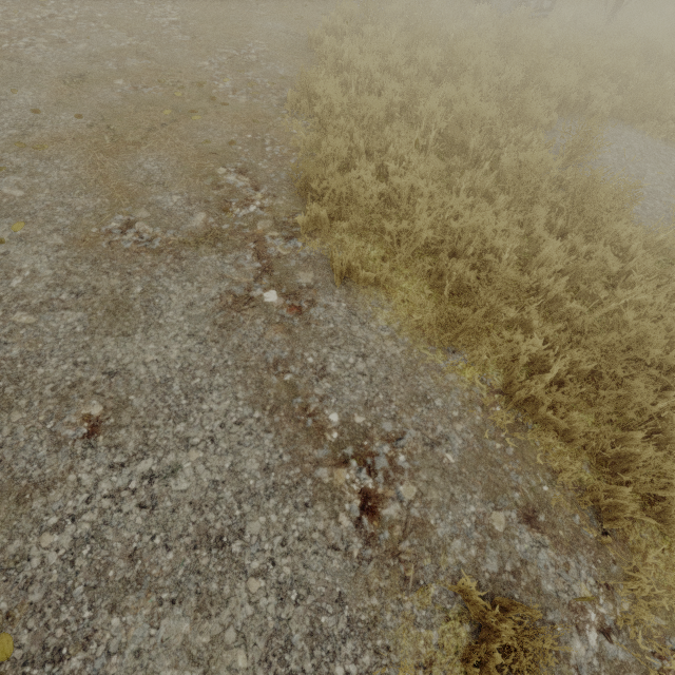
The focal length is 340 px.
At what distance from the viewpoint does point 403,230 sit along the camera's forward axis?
400cm

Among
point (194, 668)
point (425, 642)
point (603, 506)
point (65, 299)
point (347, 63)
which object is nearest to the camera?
point (194, 668)

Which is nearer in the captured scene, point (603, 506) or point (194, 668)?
point (194, 668)

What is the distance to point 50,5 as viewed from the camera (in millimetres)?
6594

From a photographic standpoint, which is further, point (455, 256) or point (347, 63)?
point (347, 63)

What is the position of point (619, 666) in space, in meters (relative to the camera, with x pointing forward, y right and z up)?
(2.26, 1.89, -2.20)

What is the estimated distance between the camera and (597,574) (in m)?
2.53

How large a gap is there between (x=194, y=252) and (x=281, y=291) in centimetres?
109

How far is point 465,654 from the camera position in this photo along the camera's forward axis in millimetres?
2164

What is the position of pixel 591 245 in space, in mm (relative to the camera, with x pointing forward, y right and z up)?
(4133, 3106, 1130)

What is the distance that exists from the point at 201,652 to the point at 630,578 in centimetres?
306

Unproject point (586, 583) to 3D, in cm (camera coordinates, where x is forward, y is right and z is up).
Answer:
(249, 184, -182)

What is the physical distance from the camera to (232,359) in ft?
10.2

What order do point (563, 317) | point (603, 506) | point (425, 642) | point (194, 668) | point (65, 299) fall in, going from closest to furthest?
point (194, 668) → point (425, 642) → point (603, 506) → point (65, 299) → point (563, 317)

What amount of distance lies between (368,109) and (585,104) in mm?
5026

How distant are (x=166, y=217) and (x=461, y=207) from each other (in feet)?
11.4

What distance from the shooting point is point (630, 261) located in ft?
14.0

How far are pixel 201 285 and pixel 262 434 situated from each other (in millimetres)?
1710

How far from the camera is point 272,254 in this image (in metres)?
3.84

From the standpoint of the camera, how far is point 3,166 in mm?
4082

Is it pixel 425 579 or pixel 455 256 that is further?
pixel 455 256

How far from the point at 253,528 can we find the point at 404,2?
10.9m

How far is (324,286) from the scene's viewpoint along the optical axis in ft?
12.1
